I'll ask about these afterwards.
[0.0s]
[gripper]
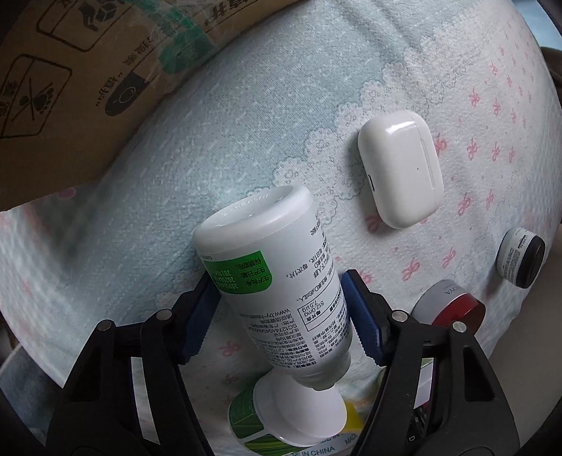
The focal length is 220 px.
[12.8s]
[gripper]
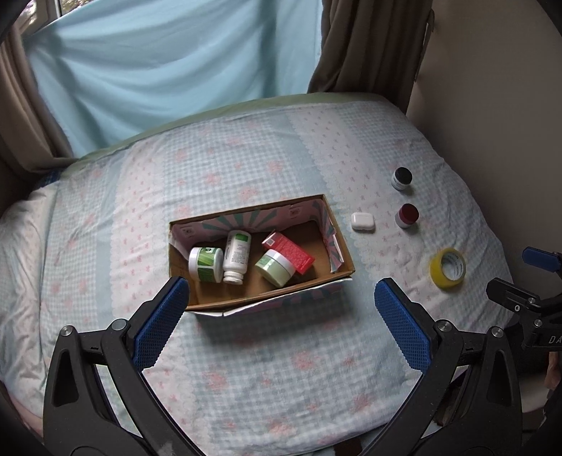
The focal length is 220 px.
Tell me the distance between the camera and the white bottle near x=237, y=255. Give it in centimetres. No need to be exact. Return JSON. {"value_cm": 43}
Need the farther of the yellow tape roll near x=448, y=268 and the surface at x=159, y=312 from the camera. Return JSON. {"value": "yellow tape roll near x=448, y=268"}
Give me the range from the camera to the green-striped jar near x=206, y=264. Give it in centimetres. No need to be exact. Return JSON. {"value_cm": 40}
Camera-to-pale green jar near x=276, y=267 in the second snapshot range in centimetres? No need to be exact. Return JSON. {"value_cm": 41}
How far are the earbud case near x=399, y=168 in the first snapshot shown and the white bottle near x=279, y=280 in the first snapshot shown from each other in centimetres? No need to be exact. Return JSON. {"value_cm": 6}
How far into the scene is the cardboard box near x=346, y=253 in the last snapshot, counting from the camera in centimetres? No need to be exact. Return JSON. {"value_cm": 38}
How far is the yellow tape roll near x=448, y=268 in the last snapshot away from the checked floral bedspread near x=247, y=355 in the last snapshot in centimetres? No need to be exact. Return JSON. {"value_cm": 52}
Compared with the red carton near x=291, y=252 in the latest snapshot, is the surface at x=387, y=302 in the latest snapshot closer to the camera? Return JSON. {"value": true}
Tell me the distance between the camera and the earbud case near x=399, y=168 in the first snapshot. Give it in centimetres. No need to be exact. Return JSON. {"value_cm": 7}
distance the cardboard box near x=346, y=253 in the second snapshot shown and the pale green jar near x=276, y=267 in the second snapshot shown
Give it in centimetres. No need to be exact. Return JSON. {"value_cm": 13}
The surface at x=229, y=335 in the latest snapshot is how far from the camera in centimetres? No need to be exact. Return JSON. {"value_cm": 40}
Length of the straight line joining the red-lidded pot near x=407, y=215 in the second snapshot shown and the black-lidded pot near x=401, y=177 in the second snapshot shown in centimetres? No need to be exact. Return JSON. {"value_cm": 12}
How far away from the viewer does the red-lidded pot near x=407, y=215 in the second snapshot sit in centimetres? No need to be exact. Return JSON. {"value_cm": 48}
